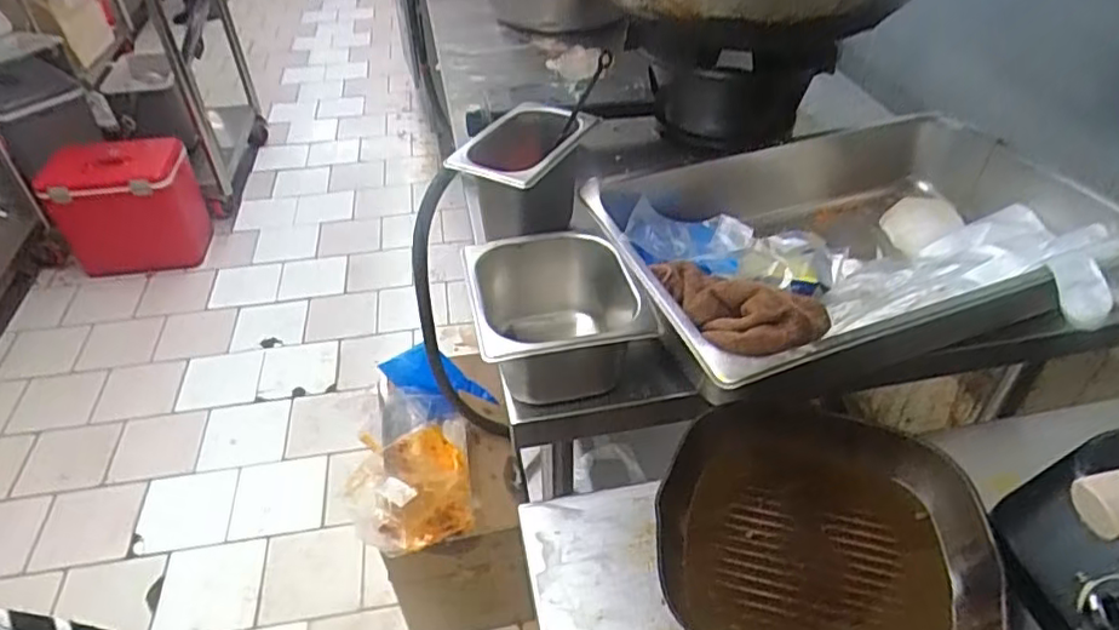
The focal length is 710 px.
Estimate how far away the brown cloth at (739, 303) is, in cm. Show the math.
Endpoints: (651, 270), (830, 320)
Actual size ≈ 17.2 cm
Size in pixels = √((830 - 651)² + (320 - 270)²) = 186 px
Depth = focal length × actual size / size in pixels = 710 × 17.2 / 186 = 65.7 cm
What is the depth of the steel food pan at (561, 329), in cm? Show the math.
Endpoints: (473, 323), (659, 323)
Actual size ≈ 18.6 cm
Size in pixels = 659 - 473 = 186 px
Depth = focal length × actual size / size in pixels = 710 × 18.6 / 186 = 71.0 cm
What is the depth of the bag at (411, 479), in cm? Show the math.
Endpoints: (413, 428), (412, 551)
Actual size ≈ 21.2 cm
Size in pixels = √((413 - 412)² + (551 - 428)²) = 123 px
Depth = focal length × actual size / size in pixels = 710 × 21.2 / 123 = 122.4 cm
